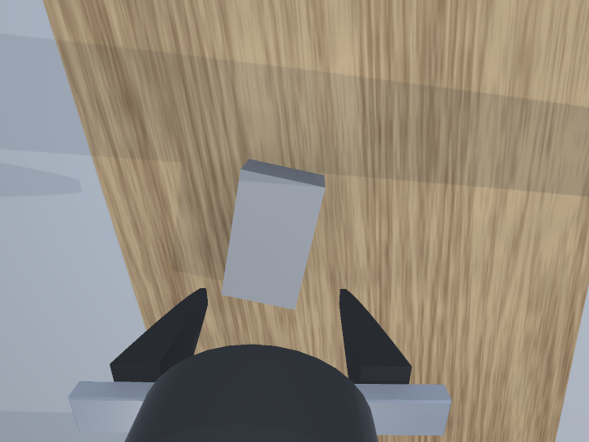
Lining up the fingers on pixel (136, 197) means moving them 103 mm to the left and 2 mm up.
The fingertips lie closer to one of the block and pixel (402, 113): the block.
The lateral shift required before the jaws line up with pixel (38, 415) is 230 mm to the left.
Along the tool axis, pixel (38, 415) sits beyond the tool tip by 115 mm.
The fingertips would draw even with pixel (136, 197) after a forward move of 114 mm.
For the jaws to point directly at pixel (38, 415), the camera frame direction is down.
